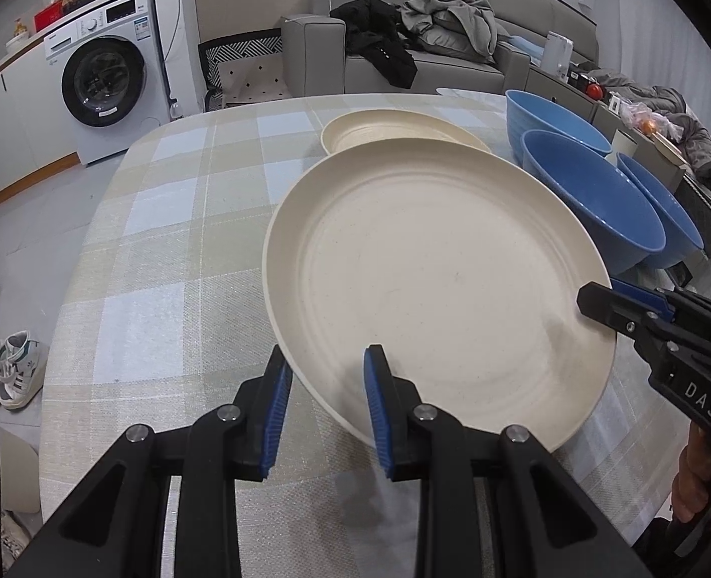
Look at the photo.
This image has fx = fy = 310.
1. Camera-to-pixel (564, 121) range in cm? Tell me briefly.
Pixel (564, 121) is at a depth of 40.5 cm.
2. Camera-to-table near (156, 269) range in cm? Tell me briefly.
The table near (156, 269) is at a depth of 24.5 cm.
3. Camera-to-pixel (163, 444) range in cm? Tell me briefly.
Pixel (163, 444) is at a depth of 6.2 cm.
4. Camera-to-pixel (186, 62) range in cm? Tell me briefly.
Pixel (186, 62) is at a depth of 125.7 cm.
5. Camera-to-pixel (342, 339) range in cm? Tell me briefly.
Pixel (342, 339) is at a depth of 14.7 cm.
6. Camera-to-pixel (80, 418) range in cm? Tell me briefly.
Pixel (80, 418) is at a depth of 14.9 cm.
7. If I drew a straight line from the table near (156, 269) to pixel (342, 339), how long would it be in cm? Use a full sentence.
The table near (156, 269) and pixel (342, 339) sit about 20.9 cm from each other.
